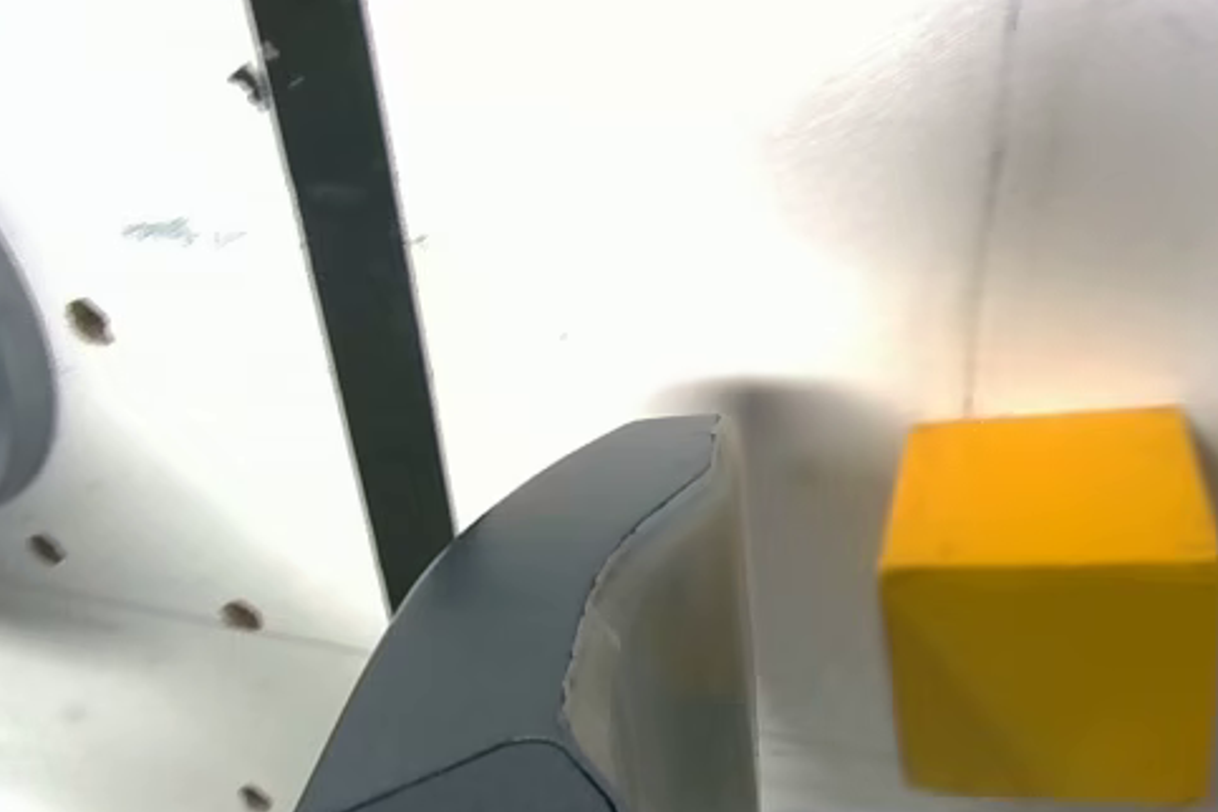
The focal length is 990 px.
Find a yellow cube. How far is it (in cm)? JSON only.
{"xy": [1050, 664], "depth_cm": 12.3}
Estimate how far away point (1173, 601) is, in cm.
11.4
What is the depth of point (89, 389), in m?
0.197
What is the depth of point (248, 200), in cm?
16.4
